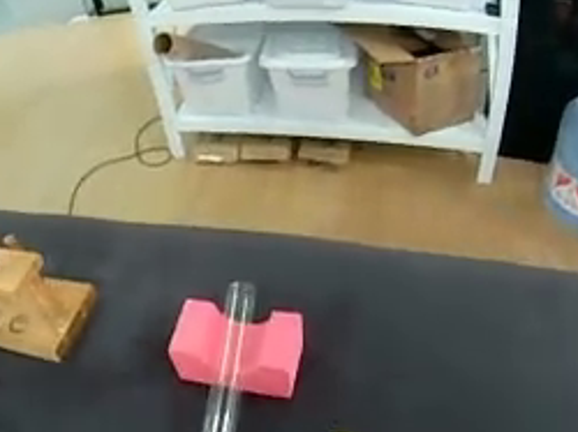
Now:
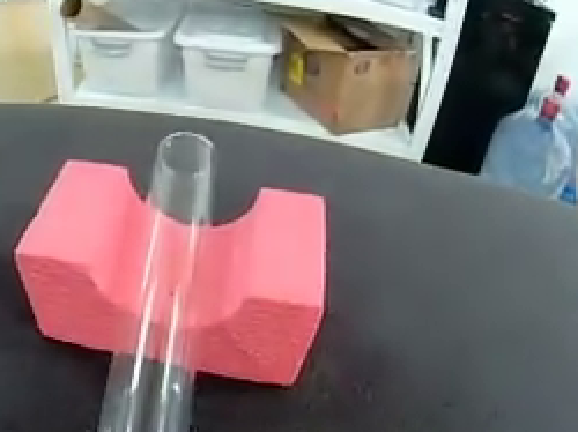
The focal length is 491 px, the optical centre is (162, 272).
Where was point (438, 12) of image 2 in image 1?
[493, 9]
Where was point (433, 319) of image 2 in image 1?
[374, 361]
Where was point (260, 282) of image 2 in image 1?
[267, 360]
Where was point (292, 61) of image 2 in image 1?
[370, 68]
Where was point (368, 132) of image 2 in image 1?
[446, 130]
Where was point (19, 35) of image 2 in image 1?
[116, 55]
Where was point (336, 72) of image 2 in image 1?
[409, 79]
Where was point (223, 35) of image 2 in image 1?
[303, 54]
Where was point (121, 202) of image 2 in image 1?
[212, 320]
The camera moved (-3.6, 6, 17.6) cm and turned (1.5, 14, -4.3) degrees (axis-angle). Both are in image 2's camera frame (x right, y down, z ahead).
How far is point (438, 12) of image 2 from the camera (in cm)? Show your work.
Same point in image 1: (493, 9)
Lens distortion: too large to triangulate
Depth ≈ 107.2 cm
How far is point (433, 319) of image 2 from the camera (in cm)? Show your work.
Same point in image 1: (374, 361)
Lens distortion: too large to triangulate
Depth ≈ 15.5 cm
